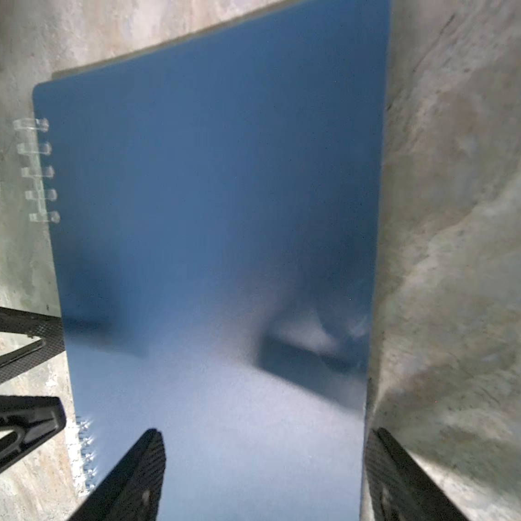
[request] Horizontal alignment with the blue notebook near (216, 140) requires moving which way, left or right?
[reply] left
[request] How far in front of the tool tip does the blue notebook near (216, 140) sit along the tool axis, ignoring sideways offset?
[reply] 0.052 m
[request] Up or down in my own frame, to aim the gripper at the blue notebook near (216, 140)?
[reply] up
